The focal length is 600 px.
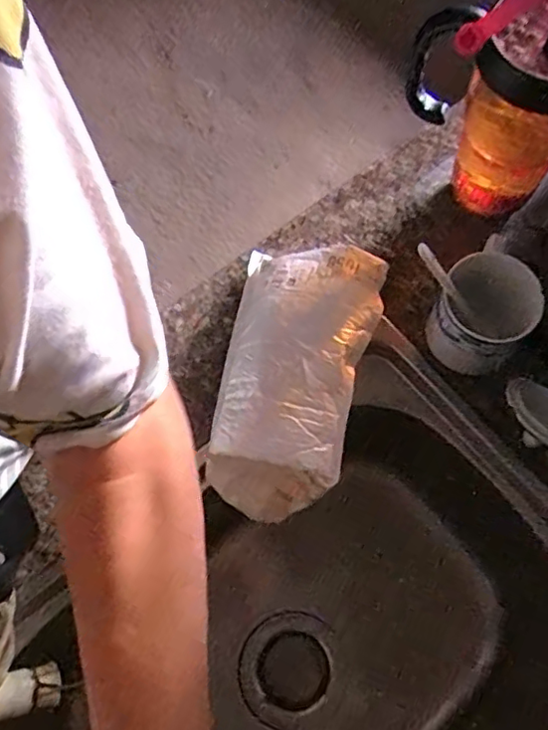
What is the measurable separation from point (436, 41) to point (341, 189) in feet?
0.566

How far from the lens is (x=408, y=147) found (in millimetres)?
636

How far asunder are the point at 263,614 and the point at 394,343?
0.334 metres

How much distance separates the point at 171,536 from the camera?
28.9 centimetres

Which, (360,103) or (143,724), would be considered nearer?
(143,724)

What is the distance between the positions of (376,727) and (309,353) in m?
0.399

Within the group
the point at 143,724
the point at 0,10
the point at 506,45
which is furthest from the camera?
the point at 506,45

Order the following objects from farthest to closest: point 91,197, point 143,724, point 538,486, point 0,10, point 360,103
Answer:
point 360,103 > point 538,486 > point 143,724 > point 91,197 > point 0,10

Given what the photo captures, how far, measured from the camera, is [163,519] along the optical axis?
28.7 cm

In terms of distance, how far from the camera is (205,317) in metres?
0.576

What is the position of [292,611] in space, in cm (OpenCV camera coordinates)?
(2.1, 27.1, 64.9)

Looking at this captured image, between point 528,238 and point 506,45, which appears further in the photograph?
point 528,238

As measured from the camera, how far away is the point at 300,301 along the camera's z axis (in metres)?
0.502

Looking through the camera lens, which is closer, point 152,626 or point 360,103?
point 152,626

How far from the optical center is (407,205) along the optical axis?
612mm

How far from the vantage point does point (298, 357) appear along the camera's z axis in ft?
1.575

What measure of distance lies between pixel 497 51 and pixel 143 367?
0.363m

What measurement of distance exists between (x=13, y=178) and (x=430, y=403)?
0.428 meters

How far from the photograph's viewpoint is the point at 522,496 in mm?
502

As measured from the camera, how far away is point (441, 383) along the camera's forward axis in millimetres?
532

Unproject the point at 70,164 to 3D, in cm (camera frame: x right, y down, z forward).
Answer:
(-7.6, -7.5, 22.7)

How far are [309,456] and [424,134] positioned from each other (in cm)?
38.8

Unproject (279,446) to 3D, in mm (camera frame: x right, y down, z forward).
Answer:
(5, 62, 456)
